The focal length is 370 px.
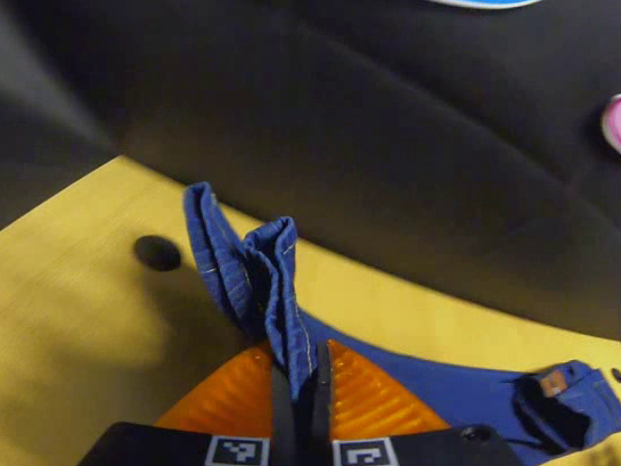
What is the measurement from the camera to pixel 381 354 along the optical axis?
1.128ft

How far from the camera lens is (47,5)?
23.5cm

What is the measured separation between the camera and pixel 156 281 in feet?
1.10

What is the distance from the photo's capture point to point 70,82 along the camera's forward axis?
314mm

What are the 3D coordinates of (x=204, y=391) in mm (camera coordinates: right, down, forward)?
(-33, 59, 103)

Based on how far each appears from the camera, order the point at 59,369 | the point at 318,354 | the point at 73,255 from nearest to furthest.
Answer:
the point at 318,354 → the point at 59,369 → the point at 73,255

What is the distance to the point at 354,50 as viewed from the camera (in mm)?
263

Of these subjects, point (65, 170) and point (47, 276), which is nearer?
point (47, 276)

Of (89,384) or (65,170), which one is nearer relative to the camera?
(89,384)

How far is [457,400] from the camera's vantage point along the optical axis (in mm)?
338

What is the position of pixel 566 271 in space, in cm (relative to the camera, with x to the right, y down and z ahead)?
(36.7, 8.0, 43.2)

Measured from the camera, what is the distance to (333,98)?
303mm

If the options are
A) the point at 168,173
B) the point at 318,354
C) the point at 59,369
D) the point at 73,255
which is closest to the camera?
the point at 318,354

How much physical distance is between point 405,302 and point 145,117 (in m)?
0.42

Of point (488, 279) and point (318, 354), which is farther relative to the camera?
point (488, 279)

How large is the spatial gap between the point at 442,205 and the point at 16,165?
1.701ft

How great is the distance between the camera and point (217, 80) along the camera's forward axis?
30.7 centimetres

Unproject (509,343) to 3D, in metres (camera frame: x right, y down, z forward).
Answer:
(0.308, 0.209, 0.490)

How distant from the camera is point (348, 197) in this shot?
40.1cm

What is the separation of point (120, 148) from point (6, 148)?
0.16 meters

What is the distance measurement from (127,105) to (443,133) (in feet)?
1.10

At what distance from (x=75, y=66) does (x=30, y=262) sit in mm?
242

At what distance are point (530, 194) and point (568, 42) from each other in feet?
0.61
